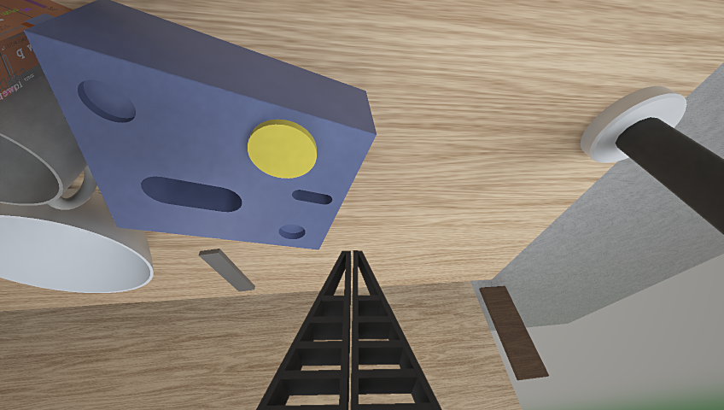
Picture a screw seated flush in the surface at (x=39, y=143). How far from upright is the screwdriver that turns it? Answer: Roughly 90°
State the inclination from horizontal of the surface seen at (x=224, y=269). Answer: Roughly 0°
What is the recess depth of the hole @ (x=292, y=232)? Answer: Roughly 0.3 in
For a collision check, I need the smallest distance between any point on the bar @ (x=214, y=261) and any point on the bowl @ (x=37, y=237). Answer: Roughly 2.7 in
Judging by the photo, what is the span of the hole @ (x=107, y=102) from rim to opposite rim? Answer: Roughly 1.1 in
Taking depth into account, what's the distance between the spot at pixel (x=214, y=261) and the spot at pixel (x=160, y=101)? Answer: Roughly 12.9 in
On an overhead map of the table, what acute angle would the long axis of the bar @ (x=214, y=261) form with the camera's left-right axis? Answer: Roughly 86°
